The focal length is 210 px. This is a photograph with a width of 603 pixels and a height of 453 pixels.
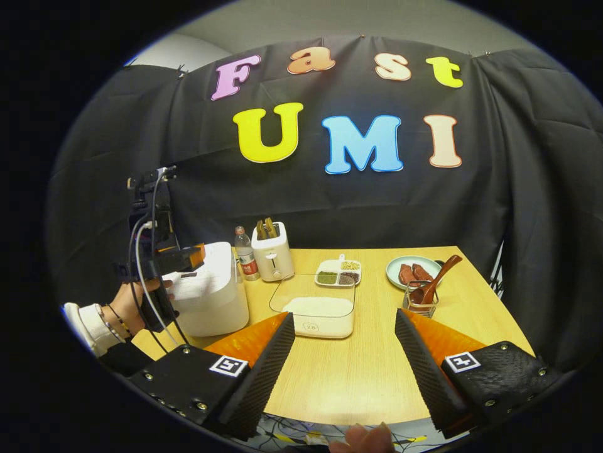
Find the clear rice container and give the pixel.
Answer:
(319,311)

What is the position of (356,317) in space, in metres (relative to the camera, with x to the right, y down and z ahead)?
(0.134, 0.271, 0.466)

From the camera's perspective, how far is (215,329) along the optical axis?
0.396 metres

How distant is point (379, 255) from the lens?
767 mm

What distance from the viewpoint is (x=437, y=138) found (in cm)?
67.1

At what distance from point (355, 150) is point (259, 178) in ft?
1.486

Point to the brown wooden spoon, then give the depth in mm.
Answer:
[435,280], 384 mm

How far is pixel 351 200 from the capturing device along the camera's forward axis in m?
0.870

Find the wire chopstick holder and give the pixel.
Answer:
(421, 302)

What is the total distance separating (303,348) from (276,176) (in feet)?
2.513

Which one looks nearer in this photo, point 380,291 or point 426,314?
point 426,314

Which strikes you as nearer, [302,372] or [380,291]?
[302,372]

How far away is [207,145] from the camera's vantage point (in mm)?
863

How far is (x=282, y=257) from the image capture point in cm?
66.3

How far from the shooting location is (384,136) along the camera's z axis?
0.741 meters

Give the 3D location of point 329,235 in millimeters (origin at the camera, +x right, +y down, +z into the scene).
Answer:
(131, 49, 947)

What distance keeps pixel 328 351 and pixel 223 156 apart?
3.151ft

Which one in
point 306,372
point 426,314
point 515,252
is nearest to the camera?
point 306,372

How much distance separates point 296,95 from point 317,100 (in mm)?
100

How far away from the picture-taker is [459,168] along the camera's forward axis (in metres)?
0.676
